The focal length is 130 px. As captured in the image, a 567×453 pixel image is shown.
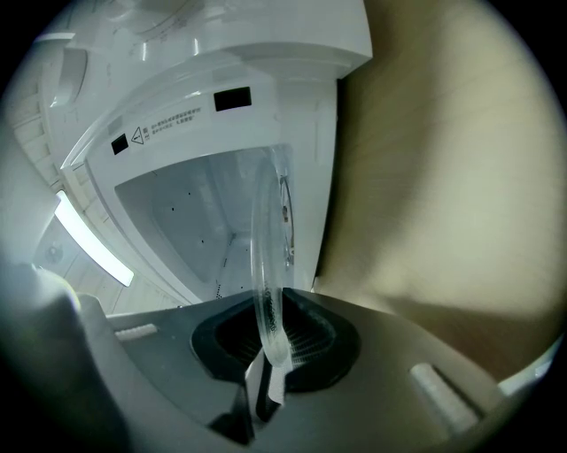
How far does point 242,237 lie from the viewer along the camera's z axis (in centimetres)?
42.7

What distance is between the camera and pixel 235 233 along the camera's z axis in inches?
17.11

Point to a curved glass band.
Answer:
(266, 248)
